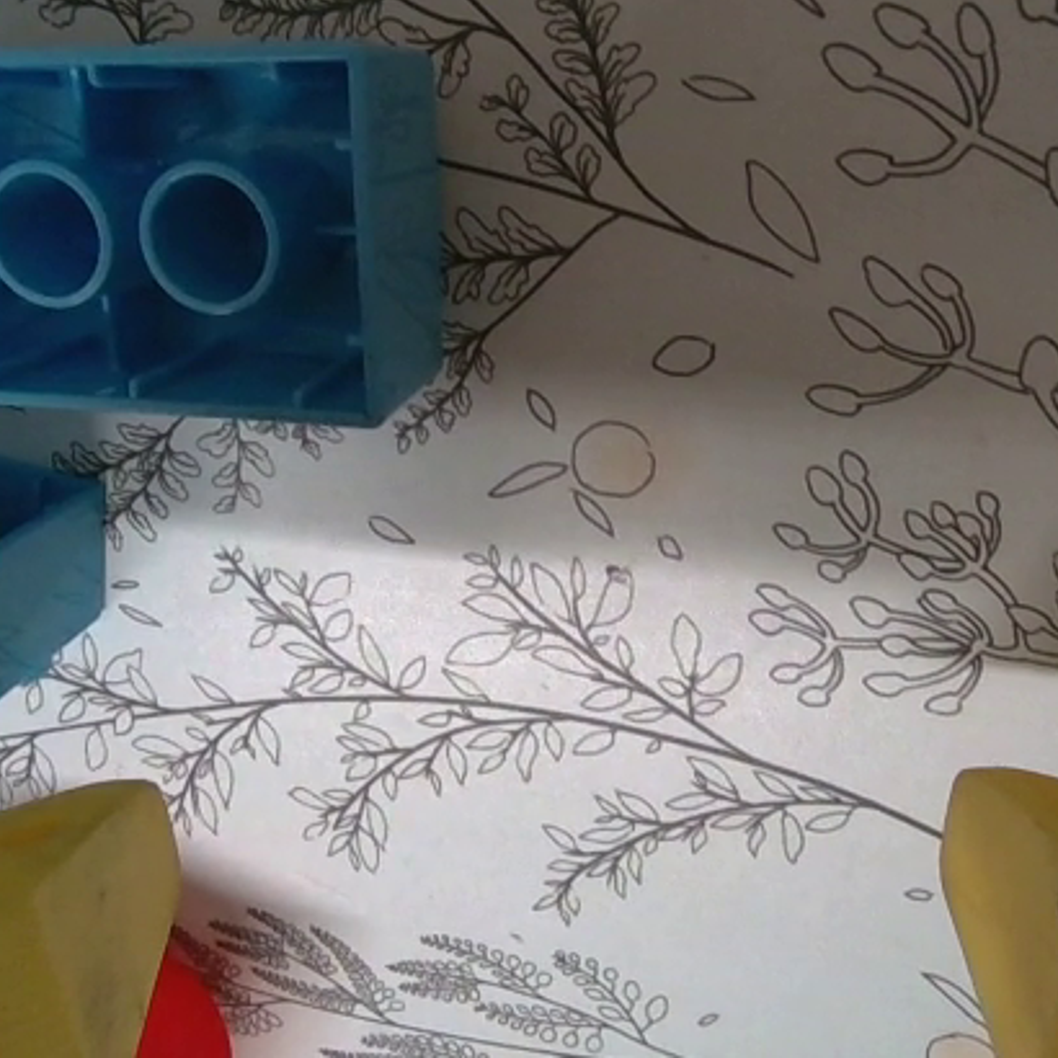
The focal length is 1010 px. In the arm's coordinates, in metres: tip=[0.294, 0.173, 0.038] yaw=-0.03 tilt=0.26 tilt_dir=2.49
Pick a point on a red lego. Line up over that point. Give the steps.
Red lego: at (176, 1023)
Spot straight below the gripper: (603, 677)
Offset right in the picture: about -0.056 m
Offset up in the picture: about -0.050 m
Picture right, in the arm's axes = (cos(yaw), sin(yaw)) = (cos(-0.03), sin(-0.03)) = (1.000, -0.030)
Picture up, in the arm's axes = (-sin(yaw), cos(yaw)) = (0.030, 1.000)
Move = offset right * picture right + offset up * picture up = -0.056 * (1.000, -0.030) + (-0.050) * (0.030, 1.000) = (-0.058, -0.048) m
Goal = tip + move = (0.294, 0.173) + (-0.058, -0.048) = (0.236, 0.125) m
Length of the move = sqrt((-0.058)^2 + (-0.048)^2) = 0.075 m
Already lined up (within 0.02 m)? 0.075 >= 0.02, so no
